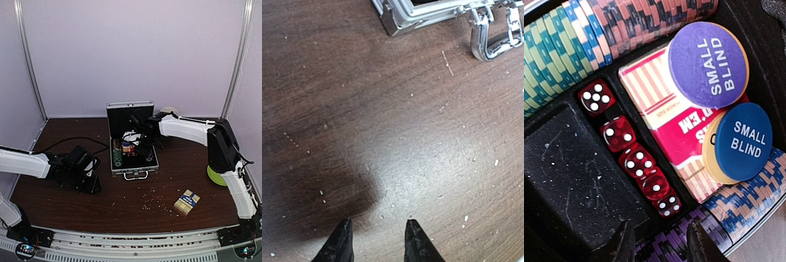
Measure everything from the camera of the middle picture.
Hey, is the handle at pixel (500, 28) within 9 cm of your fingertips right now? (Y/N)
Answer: N
